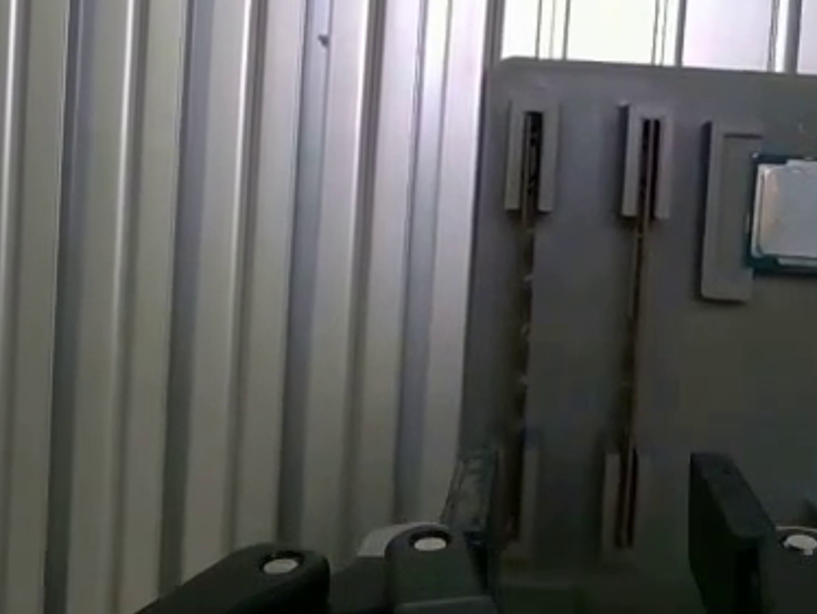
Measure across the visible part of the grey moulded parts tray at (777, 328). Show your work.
Real span ≈ 14.2 cm
Opposite edges: (766, 502), (794, 75)
Span in pixels = √((794 − 766)² + (502 − 75)²) = 428 px
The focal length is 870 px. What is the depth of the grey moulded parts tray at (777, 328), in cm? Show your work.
Distance from the camera = focal length × real span / span in pixels = 870 × 14.2 / 428 = 28.9 cm
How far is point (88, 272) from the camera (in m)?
0.289
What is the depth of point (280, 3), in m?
0.285
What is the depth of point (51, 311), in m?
0.289
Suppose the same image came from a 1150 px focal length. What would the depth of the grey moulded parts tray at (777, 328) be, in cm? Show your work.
Distance from the camera = focal length × real span / span in pixels = 1150 × 14.2 / 428 = 38.2 cm
